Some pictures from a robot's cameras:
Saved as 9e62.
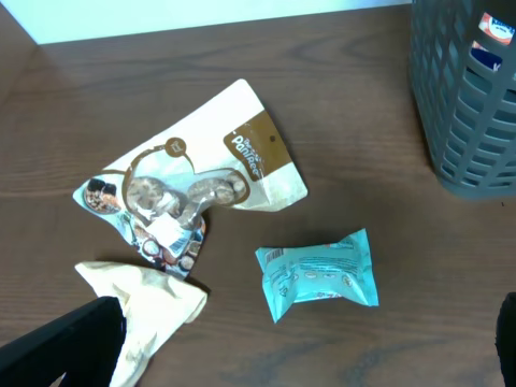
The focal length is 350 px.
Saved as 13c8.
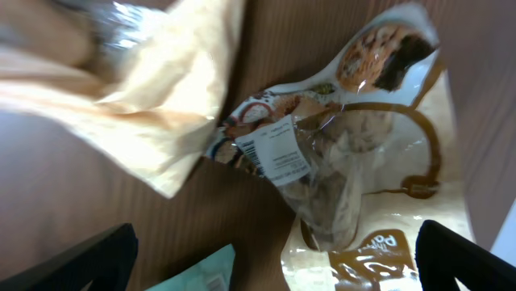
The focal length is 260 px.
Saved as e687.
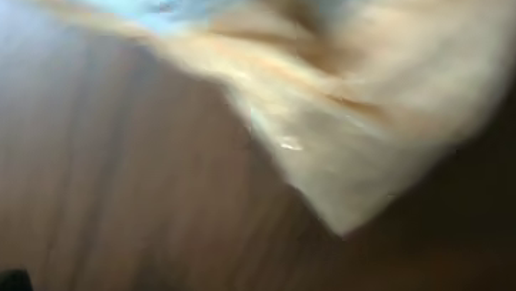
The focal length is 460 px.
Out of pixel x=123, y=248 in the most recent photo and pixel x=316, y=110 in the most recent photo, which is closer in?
pixel x=316, y=110 in the most recent photo
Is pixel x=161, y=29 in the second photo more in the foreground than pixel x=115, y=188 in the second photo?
yes
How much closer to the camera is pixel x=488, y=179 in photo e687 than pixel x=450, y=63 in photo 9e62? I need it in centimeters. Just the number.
5.1
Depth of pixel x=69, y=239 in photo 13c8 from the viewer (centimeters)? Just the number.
18.3
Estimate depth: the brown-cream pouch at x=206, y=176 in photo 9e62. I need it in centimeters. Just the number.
41.7
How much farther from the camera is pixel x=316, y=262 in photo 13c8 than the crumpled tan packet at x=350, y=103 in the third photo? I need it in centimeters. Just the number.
9.6
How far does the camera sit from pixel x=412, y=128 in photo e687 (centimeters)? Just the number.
15.5
